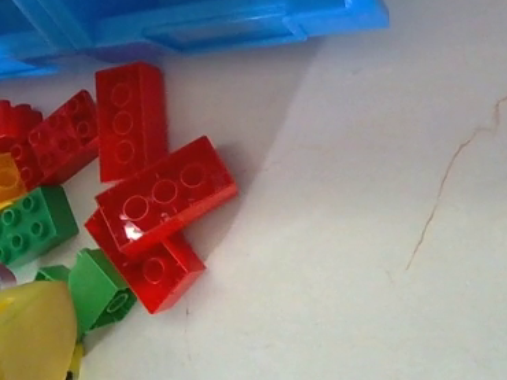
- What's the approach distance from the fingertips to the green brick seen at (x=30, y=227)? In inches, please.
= 6.9
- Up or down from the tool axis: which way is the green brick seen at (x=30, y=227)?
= down
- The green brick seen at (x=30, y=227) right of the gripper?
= No
